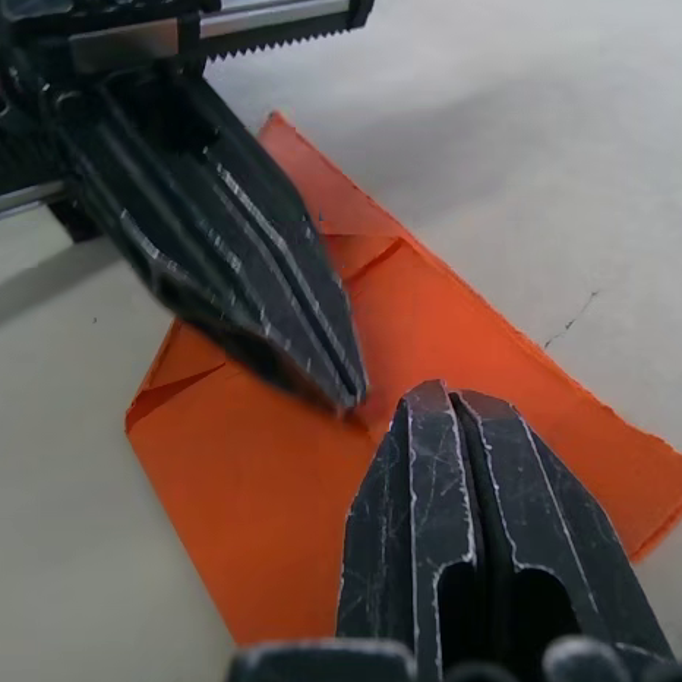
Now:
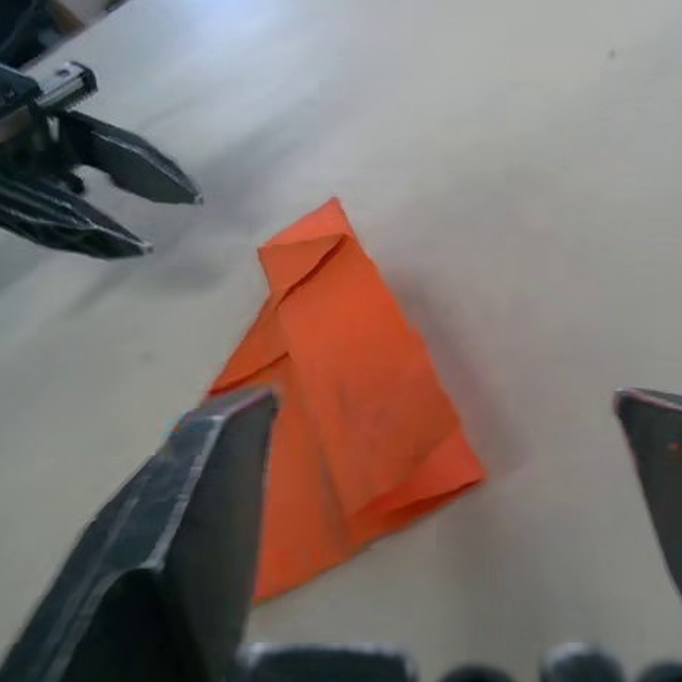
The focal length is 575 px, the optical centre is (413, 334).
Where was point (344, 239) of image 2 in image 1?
moved
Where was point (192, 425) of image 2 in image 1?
on the gripper
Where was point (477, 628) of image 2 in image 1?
out of view
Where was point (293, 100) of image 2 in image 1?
out of view
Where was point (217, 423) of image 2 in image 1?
on the gripper
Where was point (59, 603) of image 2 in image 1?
on the gripper
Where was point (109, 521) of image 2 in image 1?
on the gripper
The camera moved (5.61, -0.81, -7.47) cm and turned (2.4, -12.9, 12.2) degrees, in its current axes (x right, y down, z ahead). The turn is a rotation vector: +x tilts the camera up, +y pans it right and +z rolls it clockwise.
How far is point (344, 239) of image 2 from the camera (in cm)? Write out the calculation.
Match in image 1: it moved, so can't triangulate
Depth ~ 18.2 cm
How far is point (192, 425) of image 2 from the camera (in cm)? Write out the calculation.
Match in image 1: it moves with the camera, so can't triangulate
Depth ~ 7.8 cm
